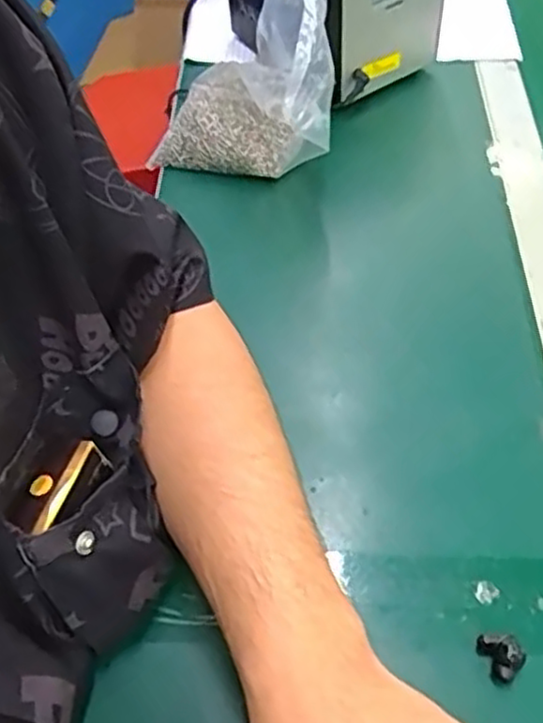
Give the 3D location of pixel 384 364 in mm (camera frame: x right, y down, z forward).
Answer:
(83, 2, 517)

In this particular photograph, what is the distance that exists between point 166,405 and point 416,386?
196 millimetres

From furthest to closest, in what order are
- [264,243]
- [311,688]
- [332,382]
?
1. [264,243]
2. [332,382]
3. [311,688]

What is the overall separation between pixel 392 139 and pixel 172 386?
0.384 meters

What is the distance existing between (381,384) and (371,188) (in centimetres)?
19.2

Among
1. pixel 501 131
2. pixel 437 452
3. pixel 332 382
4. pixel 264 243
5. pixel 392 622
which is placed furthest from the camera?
pixel 501 131

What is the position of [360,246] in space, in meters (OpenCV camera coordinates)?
(0.072, -0.093, 0.572)

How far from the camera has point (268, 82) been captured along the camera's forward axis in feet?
1.842

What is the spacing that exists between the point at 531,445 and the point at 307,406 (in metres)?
0.152

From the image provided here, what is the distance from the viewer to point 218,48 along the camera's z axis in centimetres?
80.9

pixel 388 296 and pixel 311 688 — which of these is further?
pixel 388 296

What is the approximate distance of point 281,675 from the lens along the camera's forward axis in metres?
0.302

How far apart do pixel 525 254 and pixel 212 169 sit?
0.896 ft

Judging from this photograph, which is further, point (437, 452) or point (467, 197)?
point (467, 197)

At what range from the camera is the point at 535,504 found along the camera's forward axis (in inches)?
16.79

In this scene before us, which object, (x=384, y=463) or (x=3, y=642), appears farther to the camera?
(x=384, y=463)

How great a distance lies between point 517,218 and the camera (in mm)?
572

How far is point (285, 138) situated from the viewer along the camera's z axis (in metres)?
0.611

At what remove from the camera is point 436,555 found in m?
0.418

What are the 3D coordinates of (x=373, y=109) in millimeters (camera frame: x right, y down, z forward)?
(99, -245, 687)

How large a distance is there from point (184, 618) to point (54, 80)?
0.285 metres

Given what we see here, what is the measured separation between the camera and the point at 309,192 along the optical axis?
23.95 inches

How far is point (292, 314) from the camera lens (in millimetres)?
544
